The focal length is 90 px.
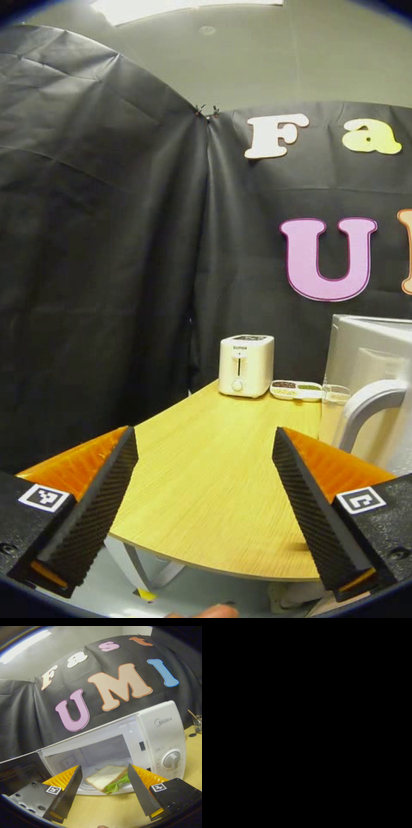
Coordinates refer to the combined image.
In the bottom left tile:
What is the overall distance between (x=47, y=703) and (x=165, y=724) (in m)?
0.89

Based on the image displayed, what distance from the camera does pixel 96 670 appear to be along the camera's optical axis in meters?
0.55

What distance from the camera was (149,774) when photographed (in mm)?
96

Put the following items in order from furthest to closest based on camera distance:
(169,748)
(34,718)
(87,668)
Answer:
1. (34,718)
2. (87,668)
3. (169,748)

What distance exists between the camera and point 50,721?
711 mm

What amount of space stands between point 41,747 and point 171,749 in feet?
3.19

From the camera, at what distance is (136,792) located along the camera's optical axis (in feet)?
0.26

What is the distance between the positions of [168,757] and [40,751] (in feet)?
1.19

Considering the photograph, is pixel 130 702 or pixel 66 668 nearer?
pixel 130 702

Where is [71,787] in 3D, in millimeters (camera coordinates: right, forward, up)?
(-37, 82, -83)

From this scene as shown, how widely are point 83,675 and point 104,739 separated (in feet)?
2.10

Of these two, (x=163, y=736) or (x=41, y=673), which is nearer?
(x=163, y=736)

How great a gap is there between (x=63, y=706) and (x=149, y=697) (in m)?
0.63

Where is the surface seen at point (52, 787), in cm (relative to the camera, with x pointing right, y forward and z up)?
(-5.3, 6.3, -7.2)

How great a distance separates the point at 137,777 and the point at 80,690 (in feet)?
2.14

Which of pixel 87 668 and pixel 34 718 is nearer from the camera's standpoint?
pixel 87 668

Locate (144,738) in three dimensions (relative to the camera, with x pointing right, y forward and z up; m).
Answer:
(0.074, 0.138, -0.022)

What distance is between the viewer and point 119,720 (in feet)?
0.56

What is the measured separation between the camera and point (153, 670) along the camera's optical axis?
42.4cm

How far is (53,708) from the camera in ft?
2.27

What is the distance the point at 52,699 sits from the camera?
68.9 centimetres

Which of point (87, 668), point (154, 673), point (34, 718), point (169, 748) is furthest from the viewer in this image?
point (34, 718)

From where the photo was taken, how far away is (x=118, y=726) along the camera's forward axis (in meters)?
0.17
